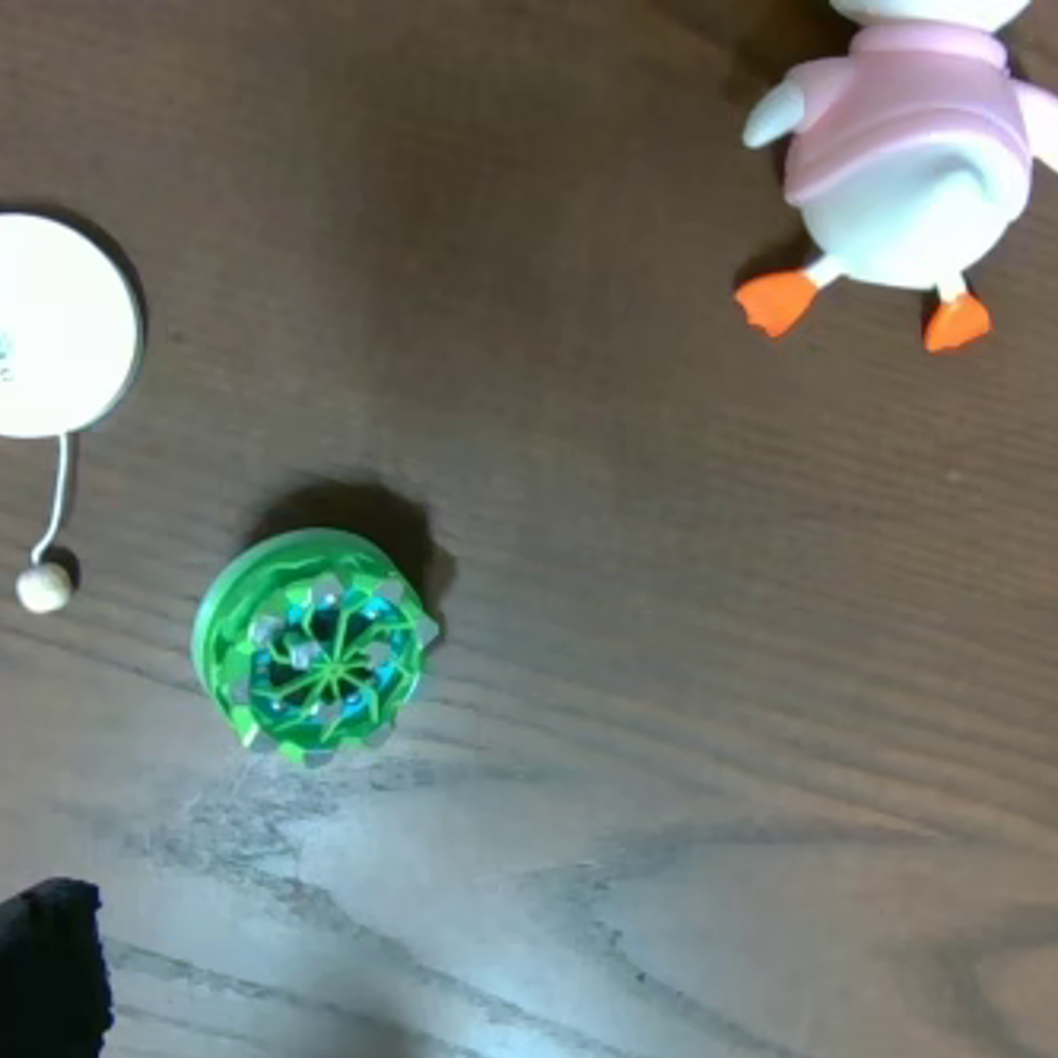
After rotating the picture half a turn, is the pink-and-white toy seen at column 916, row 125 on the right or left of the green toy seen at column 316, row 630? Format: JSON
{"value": "left"}

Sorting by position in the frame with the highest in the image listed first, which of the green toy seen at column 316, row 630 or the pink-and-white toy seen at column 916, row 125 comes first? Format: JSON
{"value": "the pink-and-white toy"}

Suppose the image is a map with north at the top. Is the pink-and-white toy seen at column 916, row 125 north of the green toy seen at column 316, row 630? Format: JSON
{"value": "yes"}

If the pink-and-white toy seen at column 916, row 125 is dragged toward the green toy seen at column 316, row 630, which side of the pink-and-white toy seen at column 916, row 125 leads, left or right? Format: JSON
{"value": "left"}

